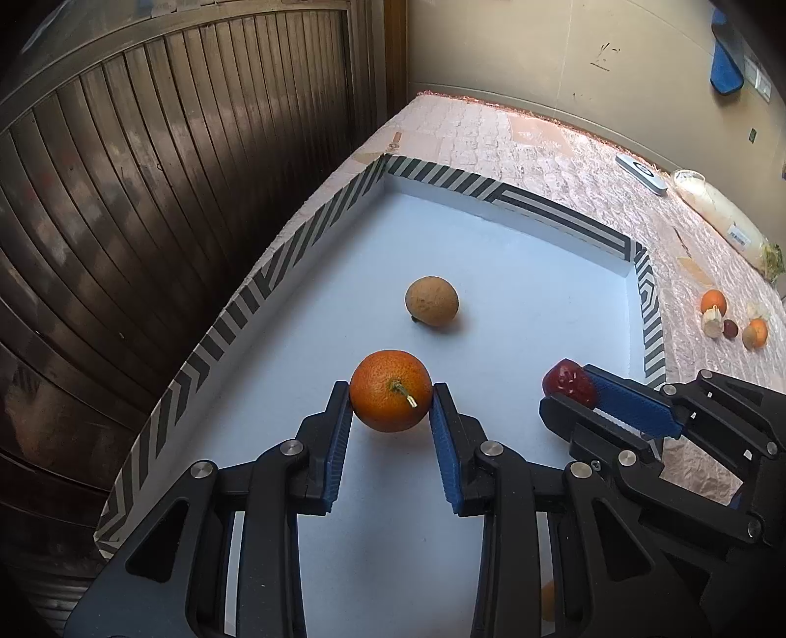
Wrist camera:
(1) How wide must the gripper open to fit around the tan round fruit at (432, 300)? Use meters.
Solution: ~0.029m
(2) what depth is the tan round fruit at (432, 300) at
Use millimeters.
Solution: ~153mm
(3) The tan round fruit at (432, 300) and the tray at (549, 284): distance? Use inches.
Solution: ~3.8in
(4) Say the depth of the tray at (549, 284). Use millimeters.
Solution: ~187mm
